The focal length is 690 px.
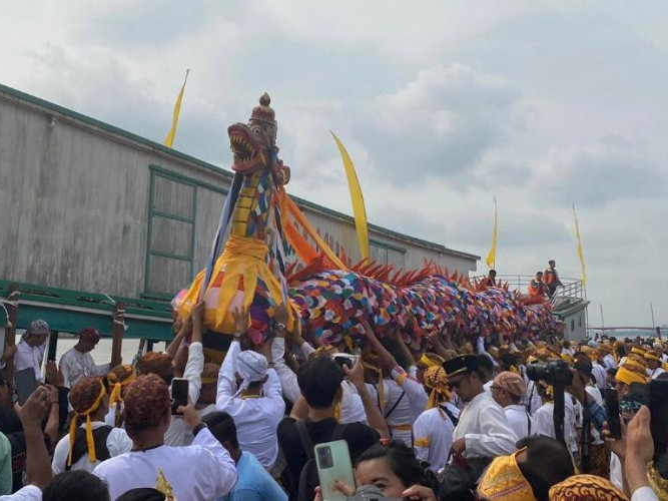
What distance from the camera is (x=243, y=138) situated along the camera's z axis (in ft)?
18.3

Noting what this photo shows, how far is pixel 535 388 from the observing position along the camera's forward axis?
5.78 meters

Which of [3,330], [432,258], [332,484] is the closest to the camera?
[332,484]

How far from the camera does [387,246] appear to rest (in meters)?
16.2

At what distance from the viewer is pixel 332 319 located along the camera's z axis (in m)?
6.53

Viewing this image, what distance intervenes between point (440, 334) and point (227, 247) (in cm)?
390

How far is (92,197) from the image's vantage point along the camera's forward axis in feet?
29.9

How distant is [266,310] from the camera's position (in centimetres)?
548

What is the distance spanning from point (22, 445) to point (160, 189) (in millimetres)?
6740

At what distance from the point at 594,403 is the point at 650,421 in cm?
146

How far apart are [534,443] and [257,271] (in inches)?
142

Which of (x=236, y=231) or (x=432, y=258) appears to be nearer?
(x=236, y=231)

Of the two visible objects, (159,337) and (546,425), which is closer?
(546,425)

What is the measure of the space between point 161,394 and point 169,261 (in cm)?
796

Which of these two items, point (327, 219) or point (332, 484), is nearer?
point (332, 484)

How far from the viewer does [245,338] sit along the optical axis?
17.1 ft

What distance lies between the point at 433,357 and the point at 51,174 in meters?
5.36

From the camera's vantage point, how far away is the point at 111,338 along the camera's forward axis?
8.45 metres

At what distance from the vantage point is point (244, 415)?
3692 millimetres

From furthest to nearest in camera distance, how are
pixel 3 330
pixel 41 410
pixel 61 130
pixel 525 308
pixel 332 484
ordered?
pixel 525 308 > pixel 61 130 > pixel 3 330 > pixel 41 410 > pixel 332 484

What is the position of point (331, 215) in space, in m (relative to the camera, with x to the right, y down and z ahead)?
(-0.04, -0.70, 13.99)

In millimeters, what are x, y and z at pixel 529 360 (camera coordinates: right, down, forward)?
(2035, 1143, 7220)

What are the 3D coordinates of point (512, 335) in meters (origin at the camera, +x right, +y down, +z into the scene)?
(3.15, 1.50, 12.26)
